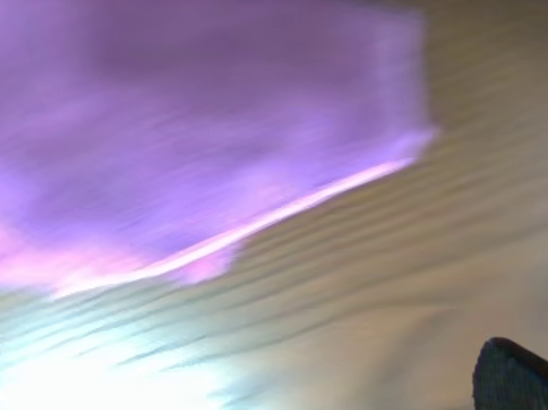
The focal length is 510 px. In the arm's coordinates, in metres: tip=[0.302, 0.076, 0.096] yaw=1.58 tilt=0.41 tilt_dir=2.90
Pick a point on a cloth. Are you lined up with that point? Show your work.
Cloth: at (35, 109)
Going straight down, the gripper lands at: (197, 266)
Gap right in the image ≈ -0.061 m
Gap up in the image ≈ 0.062 m
Image right, in the arm's axes = (cos(yaw), sin(yaw)) = (cos(1.58), sin(1.58)) = (-0.009, 1.000)
Image up, in the arm's axes = (-sin(yaw), cos(yaw)) = (-1.000, -0.009)
Move = gap right · image right + gap up · image up = -0.061 · (-0.009, 1.000) + 0.062 · (-1.000, -0.009) = (-0.061, -0.062) m
Goal = tip + move = (0.302, 0.076) + (-0.061, -0.062) = (0.241, 0.014) m
Distance to move = √((-0.061)² + (-0.062)²) = 0.087 m
Lined up (within 0.02 m)? 0.087 ≥ 0.02, so no
